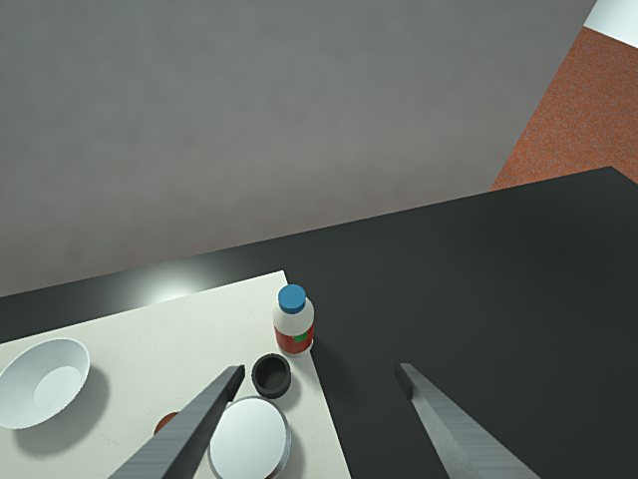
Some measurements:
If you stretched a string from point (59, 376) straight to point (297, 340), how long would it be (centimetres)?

29.7

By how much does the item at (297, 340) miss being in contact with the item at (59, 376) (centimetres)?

21.5

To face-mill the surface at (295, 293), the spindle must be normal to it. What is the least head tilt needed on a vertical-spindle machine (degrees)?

0

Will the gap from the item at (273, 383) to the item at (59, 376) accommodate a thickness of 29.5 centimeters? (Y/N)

N

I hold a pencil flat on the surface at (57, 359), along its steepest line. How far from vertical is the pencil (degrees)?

38

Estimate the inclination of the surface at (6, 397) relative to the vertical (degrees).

35

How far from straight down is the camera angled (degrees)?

40

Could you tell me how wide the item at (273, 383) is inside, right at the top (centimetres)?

3.8

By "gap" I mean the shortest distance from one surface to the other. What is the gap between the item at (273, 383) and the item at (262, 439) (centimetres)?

0.5

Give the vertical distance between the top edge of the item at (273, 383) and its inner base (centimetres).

2.2

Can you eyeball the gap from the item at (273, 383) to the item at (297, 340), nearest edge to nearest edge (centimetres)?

0.9

